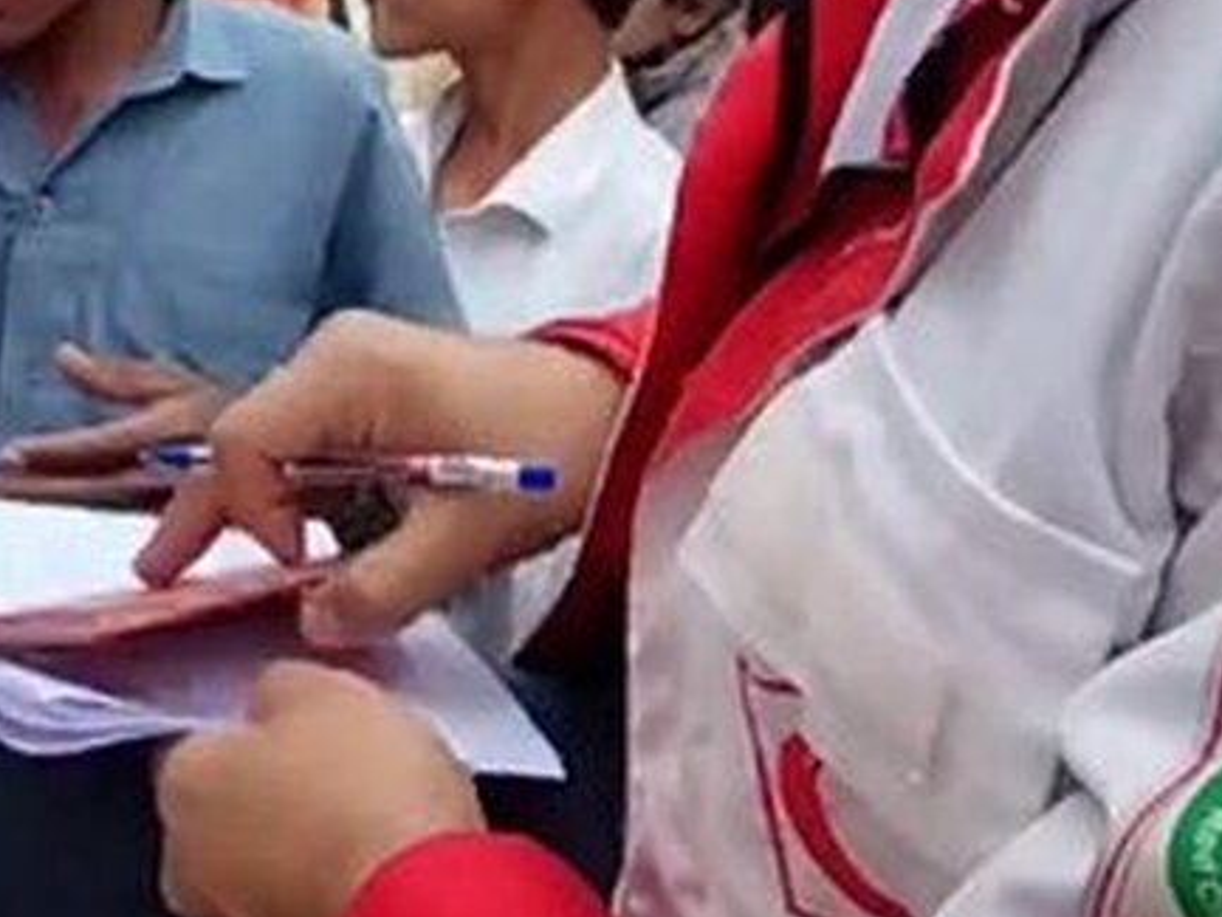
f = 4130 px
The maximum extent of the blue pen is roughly 0.15 m.
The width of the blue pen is 0.01 m.
